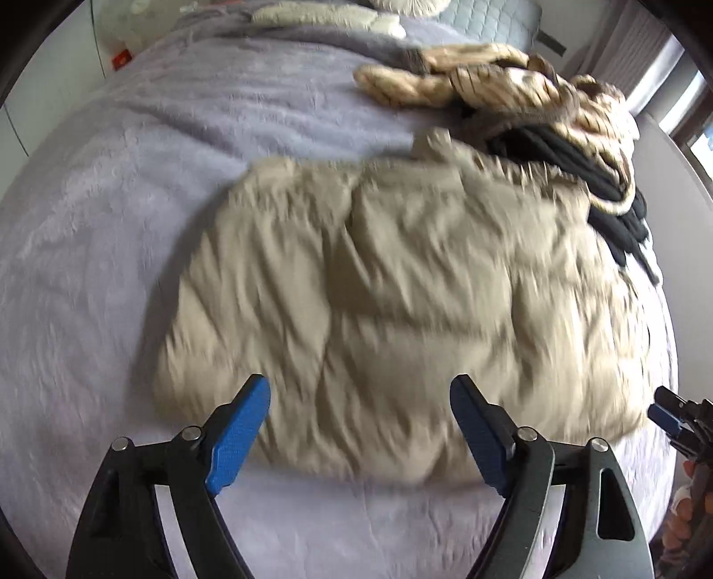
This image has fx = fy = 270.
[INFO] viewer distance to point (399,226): 17.8 centimeters
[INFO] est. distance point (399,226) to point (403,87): 33.3 centimeters
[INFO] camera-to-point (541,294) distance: 16.9 centimeters
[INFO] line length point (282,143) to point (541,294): 32.9 centimeters
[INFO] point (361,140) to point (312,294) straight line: 25.9 centimeters
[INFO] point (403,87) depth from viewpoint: 33.2 centimeters
